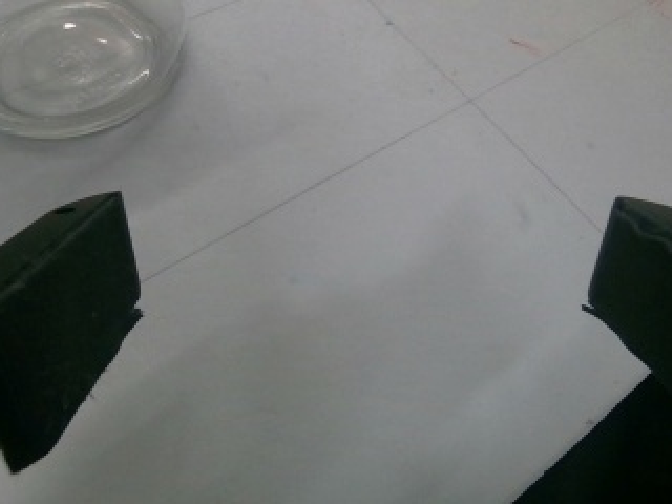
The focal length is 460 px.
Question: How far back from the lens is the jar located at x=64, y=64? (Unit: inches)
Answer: 6.5 in.

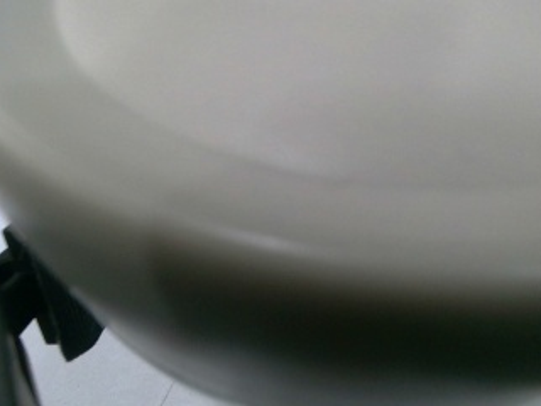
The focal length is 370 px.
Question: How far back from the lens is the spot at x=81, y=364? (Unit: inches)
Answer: 6.9 in.

